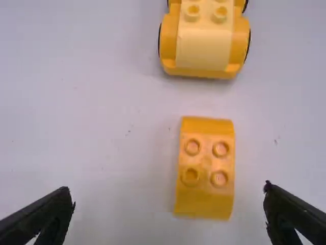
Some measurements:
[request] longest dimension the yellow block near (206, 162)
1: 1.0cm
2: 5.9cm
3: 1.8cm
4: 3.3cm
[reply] 2: 5.9cm
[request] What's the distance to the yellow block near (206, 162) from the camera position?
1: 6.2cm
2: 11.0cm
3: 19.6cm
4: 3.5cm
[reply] 2: 11.0cm
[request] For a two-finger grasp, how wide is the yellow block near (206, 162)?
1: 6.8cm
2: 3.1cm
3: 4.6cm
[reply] 2: 3.1cm
